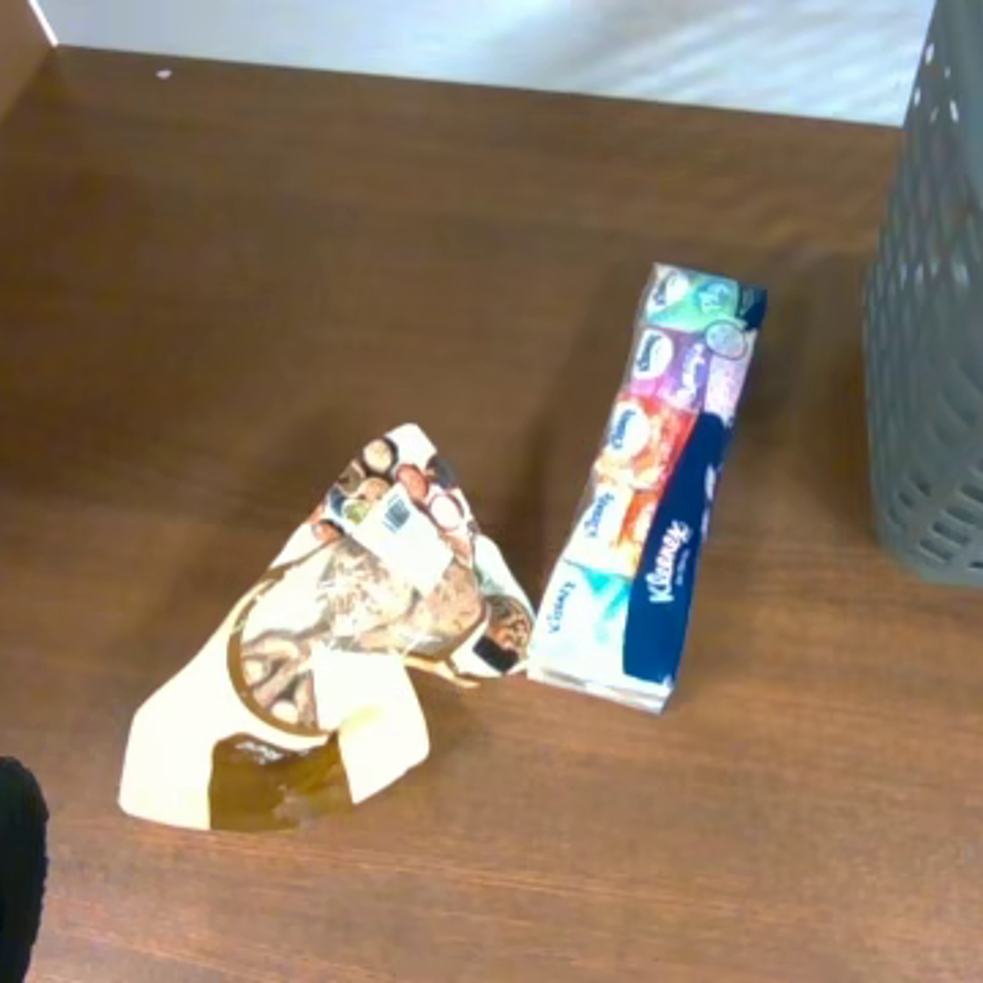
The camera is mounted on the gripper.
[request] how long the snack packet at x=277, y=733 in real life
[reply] Roughly 0.193 meters.
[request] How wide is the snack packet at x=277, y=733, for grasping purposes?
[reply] Roughly 0.117 meters.
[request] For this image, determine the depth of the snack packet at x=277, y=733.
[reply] Roughly 0.423 meters.
